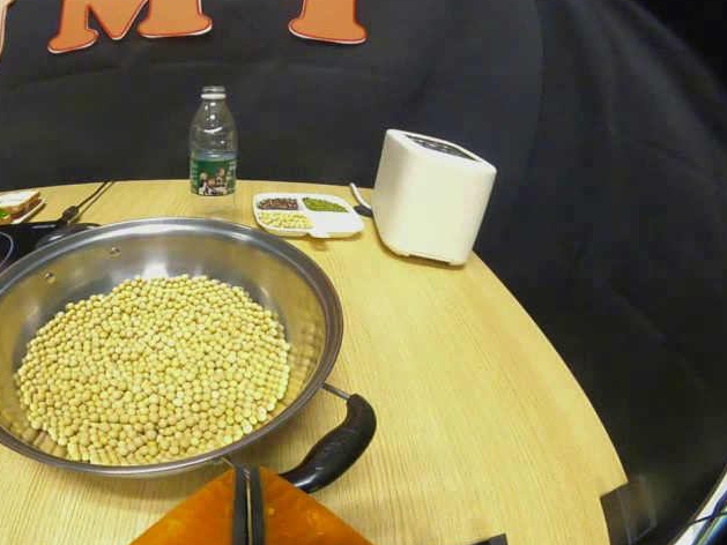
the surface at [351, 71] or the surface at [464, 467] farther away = the surface at [351, 71]
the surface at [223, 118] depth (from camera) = 42.2 centimetres
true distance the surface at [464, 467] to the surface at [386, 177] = 46.0 centimetres
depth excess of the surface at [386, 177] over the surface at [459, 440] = 30.4 centimetres
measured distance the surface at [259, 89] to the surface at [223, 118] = 36.4 centimetres
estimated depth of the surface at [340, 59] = 71.1 centimetres
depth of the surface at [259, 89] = 70.4 centimetres
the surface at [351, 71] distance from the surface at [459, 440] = 81.5 centimetres
